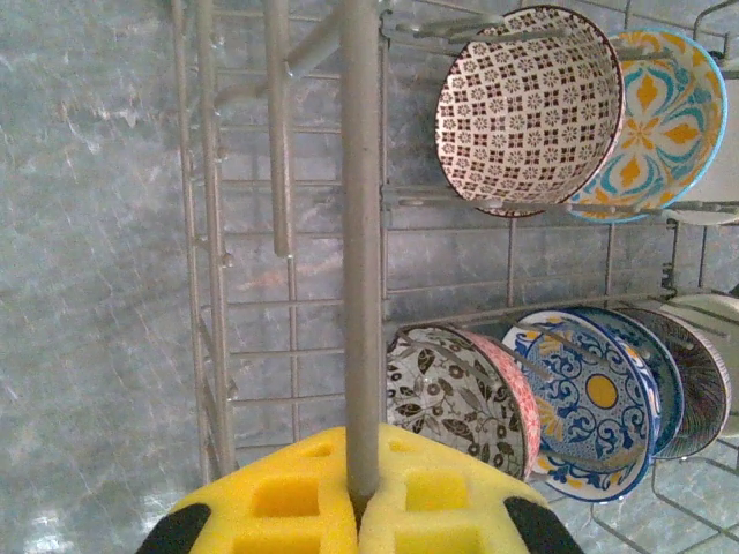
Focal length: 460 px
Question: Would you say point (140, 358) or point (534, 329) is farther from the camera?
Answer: In terms of distance to the camera, between point (140, 358) and point (534, 329) the larger belongs to point (534, 329).

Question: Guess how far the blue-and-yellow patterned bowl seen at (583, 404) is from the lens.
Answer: The depth of the blue-and-yellow patterned bowl seen at (583, 404) is 12.1 in.

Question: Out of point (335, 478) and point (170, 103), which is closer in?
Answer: Checking point (335, 478) against point (170, 103), the one with less depth is point (335, 478).

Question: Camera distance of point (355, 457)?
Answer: In camera coordinates, point (355, 457) has a depth of 2.7 in.

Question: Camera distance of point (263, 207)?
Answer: From where the picture was taken, point (263, 207) is about 11.5 in away.

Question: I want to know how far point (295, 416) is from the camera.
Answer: In camera coordinates, point (295, 416) has a depth of 12.4 in.

